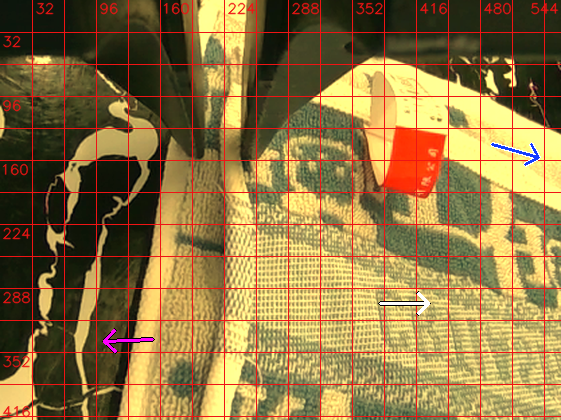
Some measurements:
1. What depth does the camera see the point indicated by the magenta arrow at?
114 millimetres
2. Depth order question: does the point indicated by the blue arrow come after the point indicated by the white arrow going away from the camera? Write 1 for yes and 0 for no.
1
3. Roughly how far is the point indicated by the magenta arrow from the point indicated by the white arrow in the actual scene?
94 millimetres
